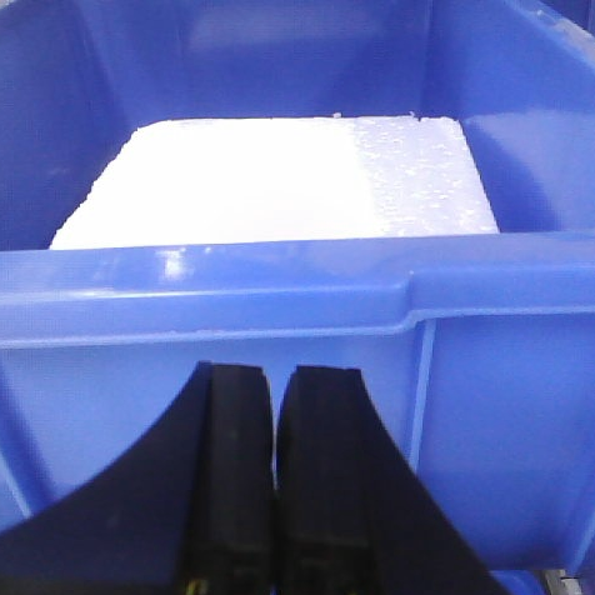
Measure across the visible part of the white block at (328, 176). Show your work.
Actual size: about 24.3 cm
Edges: (94, 185), (476, 171)
Size in the image = sqrt((476 - 94)^2 + (185 - 171)^2) = 382 px
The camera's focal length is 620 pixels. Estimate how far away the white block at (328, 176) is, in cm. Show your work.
Depth = focal length * actual size / size in the image = 620 * 24.3 / 382 = 39.4 cm
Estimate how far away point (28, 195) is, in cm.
41.3
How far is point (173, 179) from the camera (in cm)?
39.9
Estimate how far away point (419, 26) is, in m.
0.547
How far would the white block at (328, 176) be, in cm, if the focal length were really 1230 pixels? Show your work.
Depth = focal length * actual size / size in the image = 1230 * 24.3 / 382 = 78.2 cm
